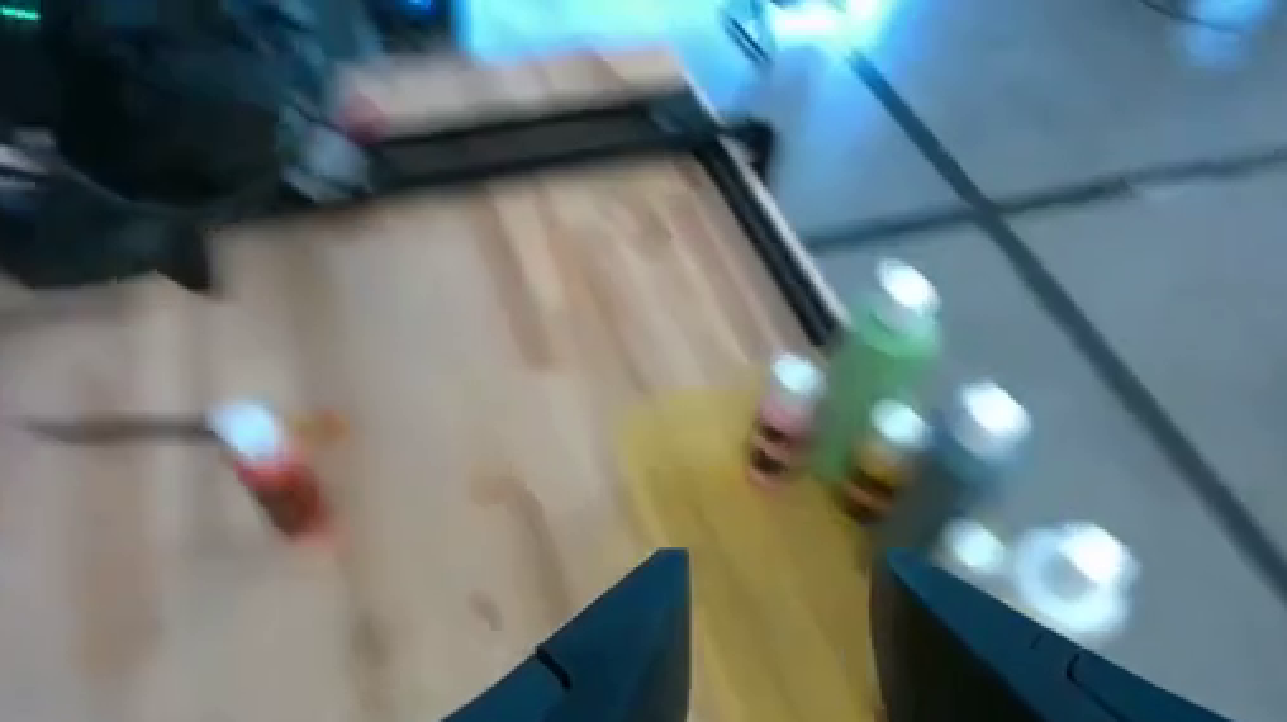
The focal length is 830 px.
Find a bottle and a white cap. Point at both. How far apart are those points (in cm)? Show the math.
Bottle: at (885, 355), depth ≈ 45.0 cm
White cap: at (908, 307), depth ≈ 43.4 cm
Difference across the image ≈ 2.5 cm
Depth difference = 45.0 - 43.4 = 1.6 cm
Distance = sqrt(difference across the image^2 + depth difference^2) = sqrt(2.5^2 + 1.6^2) = 3.0 cm
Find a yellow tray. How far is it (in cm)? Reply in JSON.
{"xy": [779, 548], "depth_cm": 52.6}
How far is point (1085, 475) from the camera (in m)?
1.661
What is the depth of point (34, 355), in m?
0.541
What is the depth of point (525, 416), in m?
0.560
